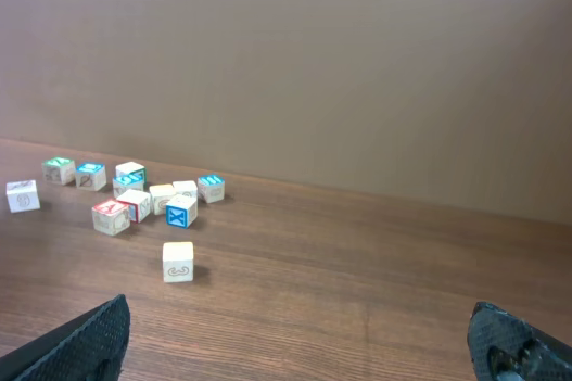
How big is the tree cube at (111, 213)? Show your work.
Actual span ≈ 4.3 cm
Edges: (111, 200), (111, 235)
Apparent span = 235 - 200 = 35 px
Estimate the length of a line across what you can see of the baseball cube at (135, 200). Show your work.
Actual span ≈ 4.1 cm
Edges: (128, 190), (146, 215)
Apparent span = sqrt((146 - 128)^2 + (215 - 190)^2) = 31 px
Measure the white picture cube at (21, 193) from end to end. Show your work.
Actual span ≈ 3.6 cm
Edges: (20, 182), (24, 210)
Apparent span = sqrt((24 - 20)^2 + (210 - 182)^2) = 28 px
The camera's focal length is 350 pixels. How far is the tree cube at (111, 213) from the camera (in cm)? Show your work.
Distance from the camera = focal length * actual span / apparent span = 350 * 4.3 / 35 = 43.0 cm
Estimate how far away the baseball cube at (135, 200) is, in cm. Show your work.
Distance from the camera = focal length * actual span / apparent span = 350 * 4.1 / 31 = 46.3 cm
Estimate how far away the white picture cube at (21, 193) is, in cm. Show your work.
Distance from the camera = focal length * actual span / apparent span = 350 * 3.6 / 28 = 45.0 cm
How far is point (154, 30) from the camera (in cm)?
55.2
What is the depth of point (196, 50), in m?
0.56
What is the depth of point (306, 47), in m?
0.55
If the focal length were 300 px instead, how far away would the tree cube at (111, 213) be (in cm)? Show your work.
Distance from the camera = focal length * actual span / apparent span = 300 * 4.3 / 35 = 36.9 cm
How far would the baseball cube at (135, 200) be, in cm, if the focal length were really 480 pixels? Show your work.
Distance from the camera = focal length * actual span / apparent span = 480 * 4.1 / 31 = 63.5 cm
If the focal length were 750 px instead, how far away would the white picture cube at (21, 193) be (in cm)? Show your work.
Distance from the camera = focal length * actual span / apparent span = 750 * 3.6 / 28 = 96.4 cm
